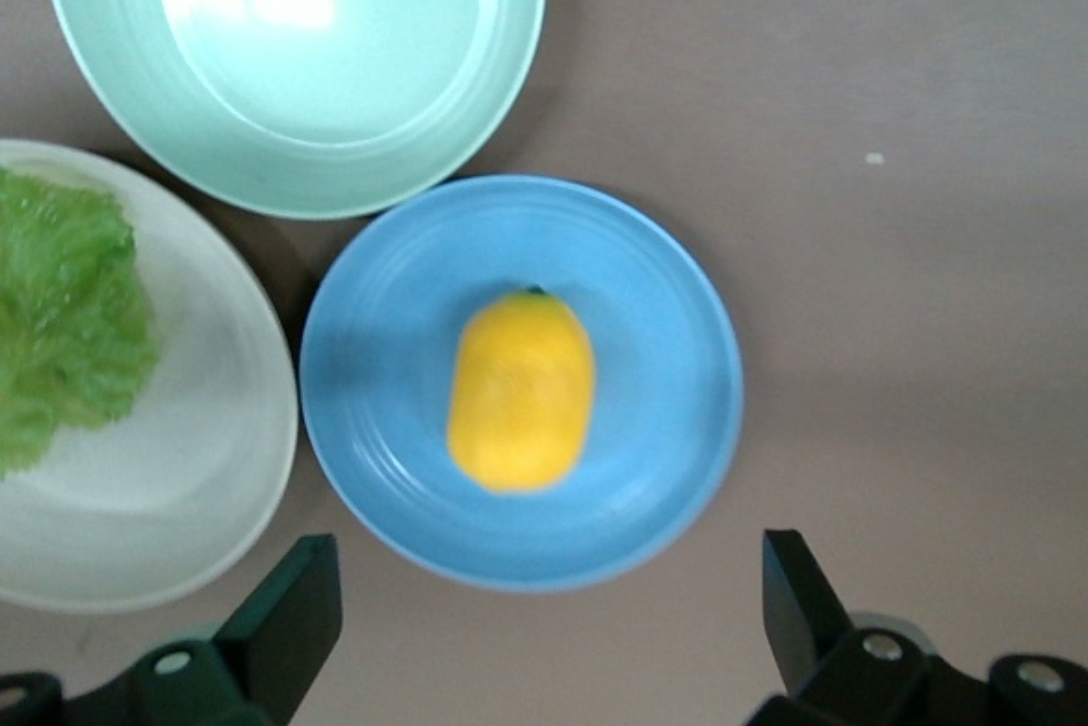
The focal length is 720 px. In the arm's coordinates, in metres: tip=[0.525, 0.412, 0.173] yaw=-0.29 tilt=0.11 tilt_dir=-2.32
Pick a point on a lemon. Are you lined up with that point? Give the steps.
Lemon: at (522, 392)
Going straight down, the gripper lands at: (585, 361)
Error right in the picture: about -0.024 m
Error up in the picture: about -0.008 m
Picture right, in the arm's axes = (cos(yaw), sin(yaw)) = (cos(-0.29), sin(-0.29)) = (0.958, -0.286)
Picture up, in the arm's axes = (-sin(yaw), cos(yaw)) = (0.286, 0.958)
Move = error right * picture right + error up * picture up = -0.024 * (0.958, -0.286) + (-0.008) * (0.286, 0.958) = (-0.025, -0.001) m
New position = tip + move = (0.525, 0.412) + (-0.025, -0.001) = (0.500, 0.411) m
Length of the move = sqrt((-0.025)^2 + (-0.001)^2) = 0.025 m
Lined up (within 0.02 m)? 0.025 >= 0.02, so no
